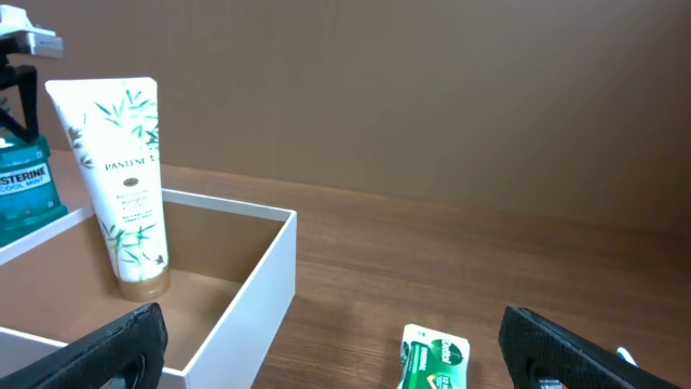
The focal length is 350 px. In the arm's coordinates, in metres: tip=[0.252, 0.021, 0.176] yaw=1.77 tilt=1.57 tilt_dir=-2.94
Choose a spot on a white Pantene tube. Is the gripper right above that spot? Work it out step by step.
White Pantene tube: pixel (106, 108)
Where the gripper would land: below the picture
Error right in the picture ≈ -0.193 m
Error up in the picture ≈ 0.209 m
Picture right, in the arm's axes = (cos(yaw), sin(yaw)) = (cos(1.77), sin(1.77)) = (-0.198, 0.980)
Picture up, in the arm's axes = (-sin(yaw), cos(yaw)) = (-0.980, -0.198)
Move = error right · picture right + error up · picture up = -0.193 · (-0.198, 0.980) + 0.209 · (-0.980, -0.198) = (-0.167, -0.231) m
Target = tip + move = (0.252, 0.021) + (-0.167, -0.231) = (0.085, -0.210) m
Distance to move = √((-0.167)² + (-0.231)²) = 0.285 m
Lined up (within 0.02 m)? 0.285 ≥ 0.02, so no
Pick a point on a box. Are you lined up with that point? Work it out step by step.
Box: pixel (221, 292)
Where the gripper would land: below the picture
Error right in the picture ≈ -0.114 m
Error up in the picture ≈ 0.220 m
Picture right, in the arm's axes = (cos(yaw), sin(yaw)) = (cos(1.77), sin(1.77)) = (-0.198, 0.980)
Picture up, in the arm's axes = (-sin(yaw), cos(yaw)) = (-0.980, -0.198)
Move = error right · picture right + error up · picture up = -0.114 · (-0.198, 0.980) + 0.220 · (-0.980, -0.198) = (-0.193, -0.155) m
Target = tip + move = (0.252, 0.021) + (-0.193, -0.155) = (0.059, -0.134) m
Distance to move = √((-0.193)² + (-0.155)²) = 0.248 m
Lined up (within 0.02 m)? 0.248 ≥ 0.02, so no
